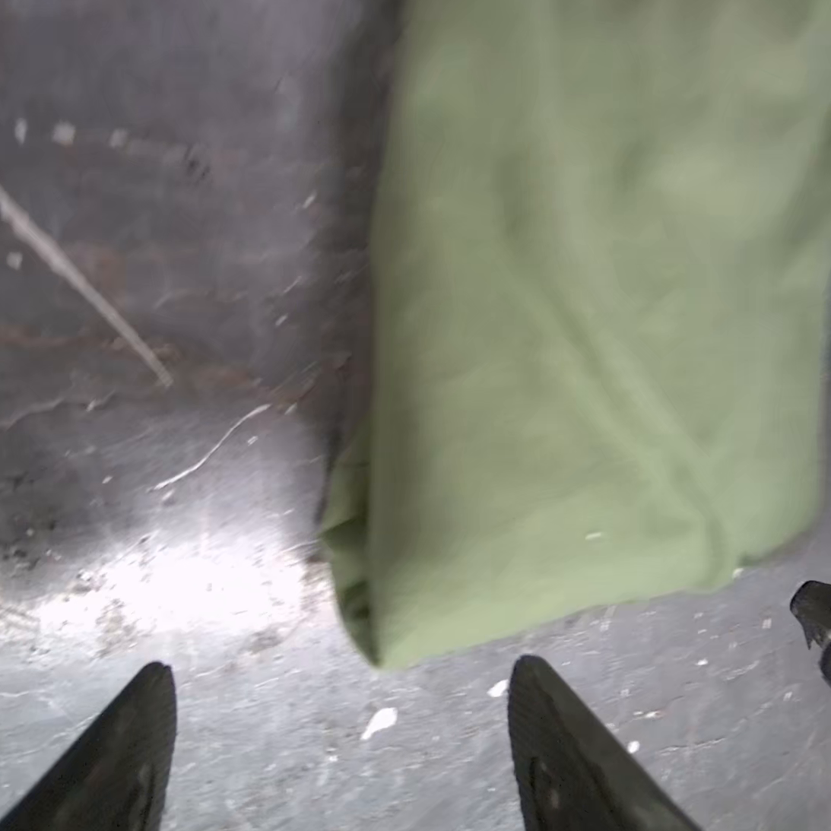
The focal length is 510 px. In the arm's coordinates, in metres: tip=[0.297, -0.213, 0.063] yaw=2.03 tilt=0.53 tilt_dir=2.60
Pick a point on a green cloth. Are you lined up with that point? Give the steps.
Green cloth: pixel (616, 179)
Spot straight below the gripper: (258, 578)
Offset right in the image ≈ 0.074 m
Offset up in the image ≈ 0.094 m
Image right, in the arm's axes = (cos(yaw), sin(yaw)) = (cos(2.03), sin(2.03)) = (-0.443, 0.896)
Image up, in the arm's axes = (-sin(yaw), cos(yaw)) = (-0.896, -0.443)
Move = offset right * image right + offset up * image up = 0.074 * (-0.443, 0.896) + 0.094 * (-0.896, -0.443) = (-0.117, 0.025) m
Goal = tip + move = (0.297, -0.213) + (-0.117, 0.025) = (0.180, -0.188) m
Length of the move = sqrt((-0.117)^2 + 0.025^2) = 0.120 m
Lined up (within 0.02 m)? 0.120 >= 0.02, so no
